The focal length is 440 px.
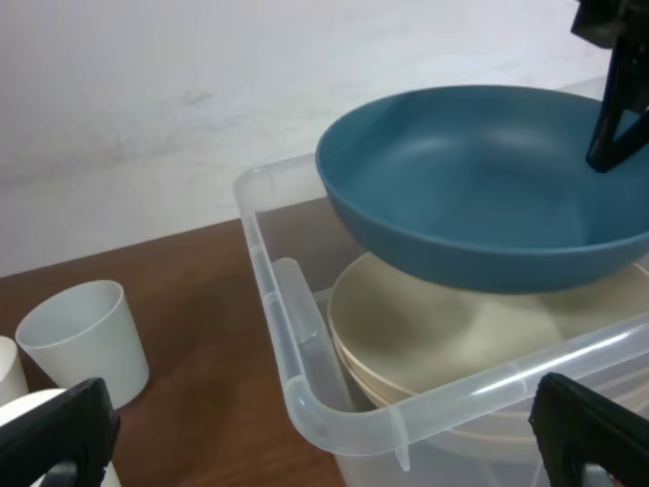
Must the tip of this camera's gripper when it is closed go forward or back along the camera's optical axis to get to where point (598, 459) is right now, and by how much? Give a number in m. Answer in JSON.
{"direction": "back", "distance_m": 0.021}

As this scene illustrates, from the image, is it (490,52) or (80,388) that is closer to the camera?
(80,388)

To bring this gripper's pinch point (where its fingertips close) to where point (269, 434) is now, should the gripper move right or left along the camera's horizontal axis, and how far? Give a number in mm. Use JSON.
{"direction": "left", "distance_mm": 37}

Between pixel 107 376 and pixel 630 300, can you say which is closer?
pixel 630 300

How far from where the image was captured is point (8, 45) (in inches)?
19.01

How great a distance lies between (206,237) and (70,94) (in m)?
0.229

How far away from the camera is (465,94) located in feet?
1.036

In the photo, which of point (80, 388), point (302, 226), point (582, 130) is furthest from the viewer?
point (302, 226)

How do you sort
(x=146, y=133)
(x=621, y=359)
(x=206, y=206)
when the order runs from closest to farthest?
(x=621, y=359), (x=146, y=133), (x=206, y=206)

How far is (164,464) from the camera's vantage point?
0.954 feet

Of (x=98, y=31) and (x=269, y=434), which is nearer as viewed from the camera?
(x=269, y=434)

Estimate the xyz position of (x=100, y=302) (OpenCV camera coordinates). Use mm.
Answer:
(-179, 47, 351)

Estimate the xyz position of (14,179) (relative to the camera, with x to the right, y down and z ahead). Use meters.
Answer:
(-0.385, -0.080, 0.543)

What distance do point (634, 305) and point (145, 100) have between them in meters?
0.528

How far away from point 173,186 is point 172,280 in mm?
144

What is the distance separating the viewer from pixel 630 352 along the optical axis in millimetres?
151

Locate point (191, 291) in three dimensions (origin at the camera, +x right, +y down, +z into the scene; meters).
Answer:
(-0.144, 0.052, 0.475)

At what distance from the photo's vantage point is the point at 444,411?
0.145 metres

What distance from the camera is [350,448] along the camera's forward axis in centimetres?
14.1

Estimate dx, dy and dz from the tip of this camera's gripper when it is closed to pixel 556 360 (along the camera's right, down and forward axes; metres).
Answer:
(0.079, 0.006, 0.053)

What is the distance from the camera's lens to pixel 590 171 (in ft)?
0.928

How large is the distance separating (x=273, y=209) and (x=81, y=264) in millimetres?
359

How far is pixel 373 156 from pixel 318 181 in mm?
79

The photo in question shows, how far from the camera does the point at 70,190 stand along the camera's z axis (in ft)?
1.839

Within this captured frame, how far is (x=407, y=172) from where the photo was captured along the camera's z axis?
305 mm

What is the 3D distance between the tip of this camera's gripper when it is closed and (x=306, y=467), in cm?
20.3

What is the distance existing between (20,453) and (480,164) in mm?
309
